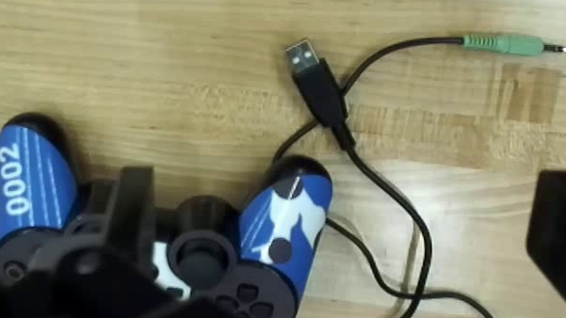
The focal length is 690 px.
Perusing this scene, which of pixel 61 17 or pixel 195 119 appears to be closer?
pixel 61 17

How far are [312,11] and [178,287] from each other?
0.451 feet

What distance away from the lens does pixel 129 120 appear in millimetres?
325

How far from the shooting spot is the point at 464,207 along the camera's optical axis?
1.168ft

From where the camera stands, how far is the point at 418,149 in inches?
13.51

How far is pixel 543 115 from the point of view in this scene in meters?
0.343

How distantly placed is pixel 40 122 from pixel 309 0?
13.4 cm

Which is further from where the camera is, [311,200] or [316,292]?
[316,292]

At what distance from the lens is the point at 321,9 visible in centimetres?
31.5

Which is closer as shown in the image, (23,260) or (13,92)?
(23,260)

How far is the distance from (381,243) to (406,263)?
0.018 meters

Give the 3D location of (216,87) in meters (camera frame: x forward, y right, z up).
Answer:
(0.323, -0.032, 0.034)

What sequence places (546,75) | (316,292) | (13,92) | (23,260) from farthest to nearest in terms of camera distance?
(316,292) → (546,75) → (13,92) → (23,260)

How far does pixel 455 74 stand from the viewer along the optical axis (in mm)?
332

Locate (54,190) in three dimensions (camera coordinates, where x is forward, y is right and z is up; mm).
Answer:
(292, -99, -14)

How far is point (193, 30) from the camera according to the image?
0.313m

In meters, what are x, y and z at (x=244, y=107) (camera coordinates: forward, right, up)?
(0.328, -0.019, 0.025)

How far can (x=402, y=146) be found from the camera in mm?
342

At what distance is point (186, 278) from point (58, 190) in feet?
0.221

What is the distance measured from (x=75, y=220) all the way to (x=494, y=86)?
20.3cm

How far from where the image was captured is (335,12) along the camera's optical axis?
316 millimetres

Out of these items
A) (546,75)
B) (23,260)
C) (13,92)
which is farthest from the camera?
(546,75)

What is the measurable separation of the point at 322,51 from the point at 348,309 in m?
0.138
